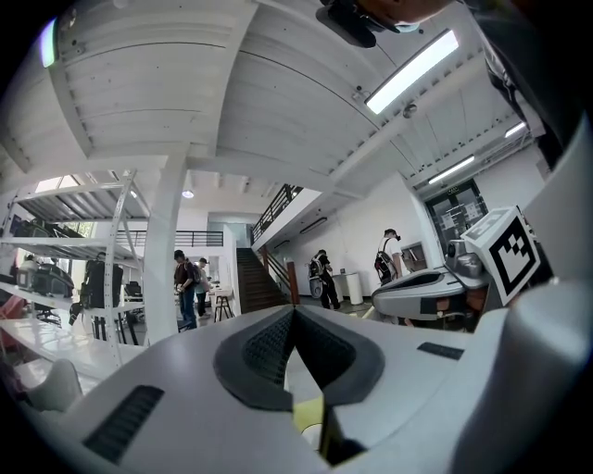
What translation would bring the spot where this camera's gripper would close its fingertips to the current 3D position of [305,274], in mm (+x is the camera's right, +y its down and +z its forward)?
(408, 1342, 5076)

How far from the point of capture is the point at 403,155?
1971mm

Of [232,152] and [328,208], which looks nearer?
[232,152]

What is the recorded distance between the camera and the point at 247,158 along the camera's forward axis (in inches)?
67.18

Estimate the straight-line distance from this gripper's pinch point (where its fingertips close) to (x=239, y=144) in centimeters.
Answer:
205.7

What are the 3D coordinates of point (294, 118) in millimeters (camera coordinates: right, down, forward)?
(-2, -1395, 1339)

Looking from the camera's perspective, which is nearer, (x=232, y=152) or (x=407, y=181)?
(x=232, y=152)

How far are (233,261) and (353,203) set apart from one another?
128.16 inches

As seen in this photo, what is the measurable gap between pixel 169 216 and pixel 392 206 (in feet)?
11.710

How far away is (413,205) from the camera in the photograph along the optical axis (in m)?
2.163

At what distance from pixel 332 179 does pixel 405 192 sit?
1.524 m

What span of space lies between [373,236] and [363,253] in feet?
1.609

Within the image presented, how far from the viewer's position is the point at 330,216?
4.095m

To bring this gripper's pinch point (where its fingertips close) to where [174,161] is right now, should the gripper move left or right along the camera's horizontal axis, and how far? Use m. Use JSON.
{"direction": "left", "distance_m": 1.334}

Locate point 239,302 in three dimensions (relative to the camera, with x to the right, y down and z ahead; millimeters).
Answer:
(-1202, 1417, 2791)

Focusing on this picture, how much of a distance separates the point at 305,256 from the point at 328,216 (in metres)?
1.815

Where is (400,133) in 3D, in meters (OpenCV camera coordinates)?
(1.619, -1.591, 1.517)

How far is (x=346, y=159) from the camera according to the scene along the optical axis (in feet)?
6.817

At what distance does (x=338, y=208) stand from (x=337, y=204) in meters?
0.207

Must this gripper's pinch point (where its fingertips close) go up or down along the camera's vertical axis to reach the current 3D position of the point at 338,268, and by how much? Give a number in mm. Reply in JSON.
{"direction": "down", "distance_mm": 842}

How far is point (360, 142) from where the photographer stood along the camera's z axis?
1.735m

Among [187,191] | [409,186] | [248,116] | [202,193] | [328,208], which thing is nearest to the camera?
[248,116]

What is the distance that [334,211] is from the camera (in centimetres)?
394.0

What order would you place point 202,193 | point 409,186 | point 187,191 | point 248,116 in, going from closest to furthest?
1. point 248,116
2. point 409,186
3. point 187,191
4. point 202,193

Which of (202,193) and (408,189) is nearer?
(408,189)

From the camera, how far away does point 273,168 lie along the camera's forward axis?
189.9cm

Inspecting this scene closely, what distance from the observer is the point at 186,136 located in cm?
121.1
